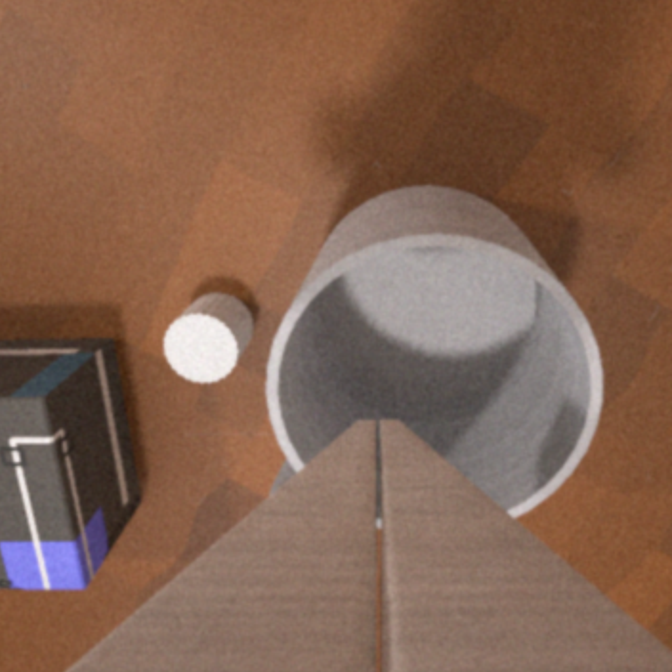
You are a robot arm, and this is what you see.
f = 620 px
(1) how far away is the spot at (315,165) from the camera in this shot
(in cm) Roughly is fine. Tell me briefly.
Solution: Roughly 22cm.
(2) So which is further, the cap near (209,336) or the spot at (228,514)? Tell me briefly.
Solution: That's the spot at (228,514).
(3) Which is further into the scene, the spot at (380,413) or the spot at (569,35)? Tell me briefly.
Solution: Looks like the spot at (380,413).
(4) please estimate depth for the mug near (438,346)
(in cm) Roughly is fine. Tell me briefly.
Solution: It's 23cm away.
(5) In this photo, does the spot at (69,119) lie less than 44cm from the point the shot was taken from?
Solution: yes
(6) How far back from the lens is the spot at (212,182), in cm? Roughly is fine. Tell me briefly.
Solution: Roughly 22cm from the viewpoint.
(7) Could you estimate how far the spot at (29,566) is from the camera, in cm? Roughly is fine. Tell me briefly.
Solution: Roughly 23cm from the viewpoint.
